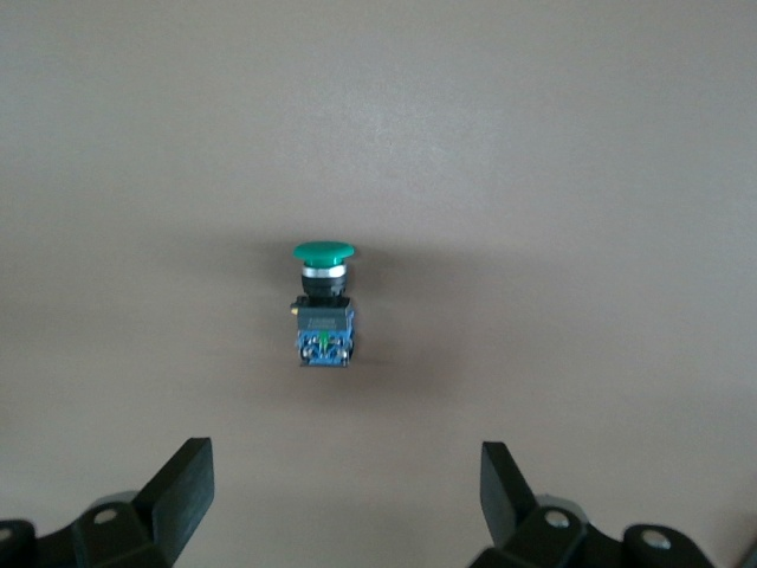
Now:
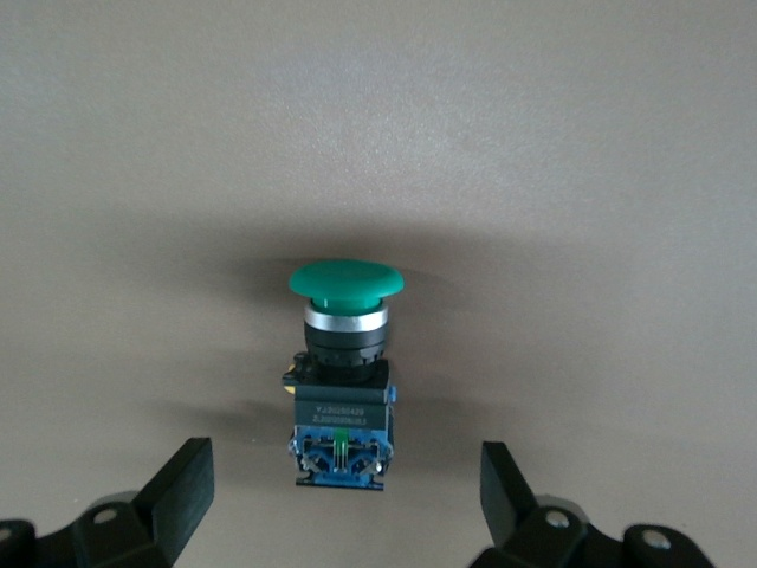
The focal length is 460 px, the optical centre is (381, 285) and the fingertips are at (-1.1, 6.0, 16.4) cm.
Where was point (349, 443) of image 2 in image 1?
[327, 340]
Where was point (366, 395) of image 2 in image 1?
[335, 312]
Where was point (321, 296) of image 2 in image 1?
[309, 258]
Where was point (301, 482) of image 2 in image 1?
[302, 365]
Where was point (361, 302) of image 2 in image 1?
[331, 260]
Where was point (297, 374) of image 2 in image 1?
[298, 303]
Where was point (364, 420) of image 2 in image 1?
[335, 326]
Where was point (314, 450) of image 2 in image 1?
[309, 345]
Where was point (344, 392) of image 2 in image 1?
[324, 310]
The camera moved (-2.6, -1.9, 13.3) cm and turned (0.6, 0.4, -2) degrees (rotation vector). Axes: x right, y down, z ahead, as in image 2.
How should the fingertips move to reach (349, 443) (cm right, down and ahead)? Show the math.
Same point in image 1: (327, 340)
Lens distortion: small
Corrected for the turn = (327, 340) rotated by (-0.6, -0.4, 2) degrees = (322, 343)
Disparity in y = 343 - 443 = -100 px
Pixels from centre = 343 - 285 = 58 px
Depth = (focal length * move down - pixels from centre * move ahead) / disparity = (460 * (-1.9) - 58 * 13.3) / (-100) = (-874 - 771.4) / (-100) = -1645.4 / (-100) = 16.5 cm
Right of the camera = (x - centre x) * depth / focal length = (349 - 381) * 16.5 / 460 = -1.1 cm
Down from the camera = (y - centre y) * depth / focal length = (443 - 285) * 16.5 / 460 = 5.7 cm
Offset = (right, down, depth) - fingertips = (-1.1, 5.7, 16.5) - (-1.1, 6.0, 16.4) = (0.0, -0.3, 0.1) cm
Would closing now pinch that exact spot? yes
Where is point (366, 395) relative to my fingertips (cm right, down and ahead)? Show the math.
Same point in image 1: (335, 312)
Lens distortion: small
Corrected for the turn = (335, 312) rotated by (-0.6, -0.4, 2) degrees = (331, 315)
Disparity in y = 315 - 395 = -80 px
Pixels from centre = 315 - 285 = 30 px
Depth = (focal length * move down - pixels from centre * move ahead) / disparity = (460 * (-1.9) - 30 * 13.3) / (-80) = (-874 - 399) / (-80) = -1273 / (-80) = 15.9 cm
Right of the camera = (x - centre x) * depth / focal length = (366 - 381) * 15.9 / 460 = -0.5 cm
Down from the camera = (y - centre y) * depth / focal length = (395 - 285) * 15.9 / 460 = 3.8 cm
Offset = (right, down, depth) - fingertips = (-0.5, 3.8, 15.9) - (-1.1, 6.0, 16.4) = (0.6, -2.2, -0.5) cm
Would closing now pinch that exact spot? no
